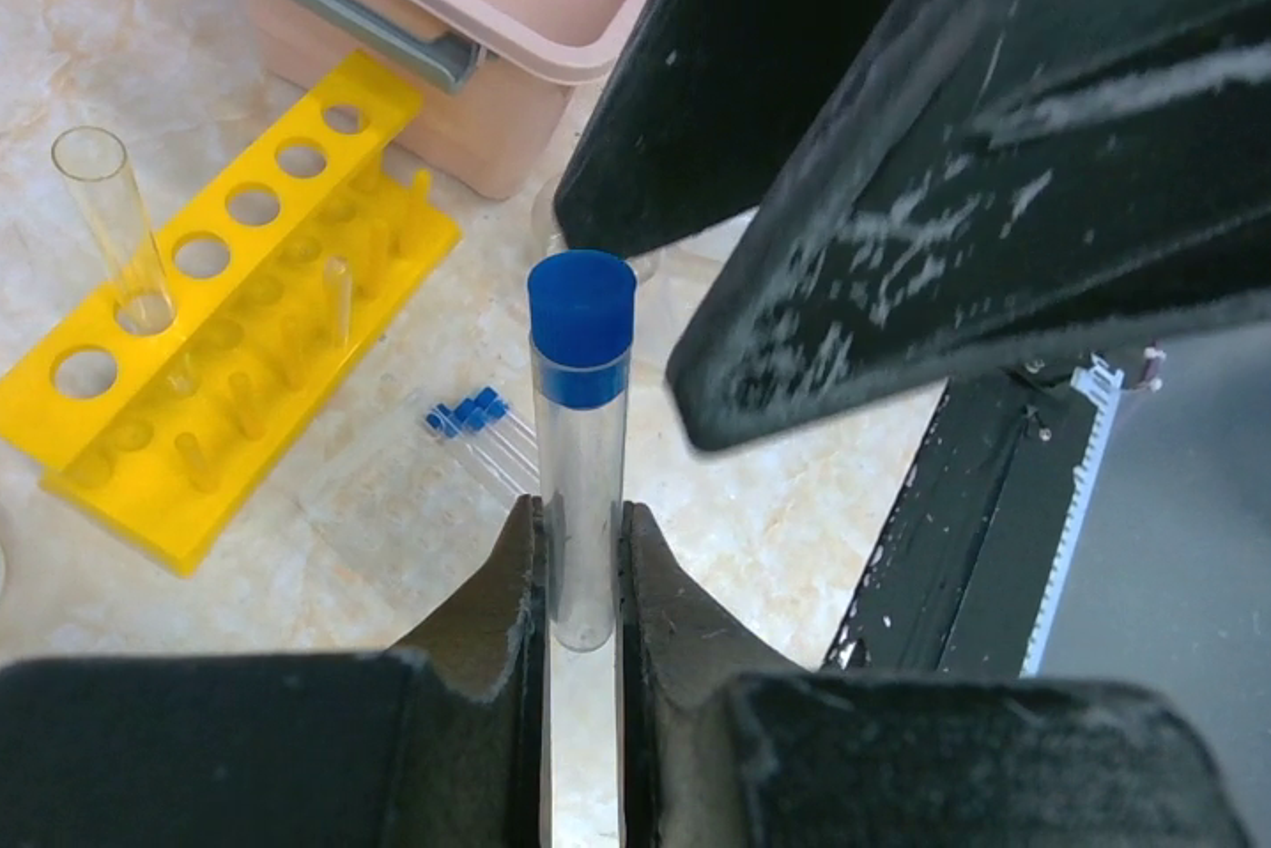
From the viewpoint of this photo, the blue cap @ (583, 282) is 4 in away.
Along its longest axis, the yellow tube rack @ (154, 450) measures 9 in.
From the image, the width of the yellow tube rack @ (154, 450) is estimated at 4 in.
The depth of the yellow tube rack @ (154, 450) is 14 in.
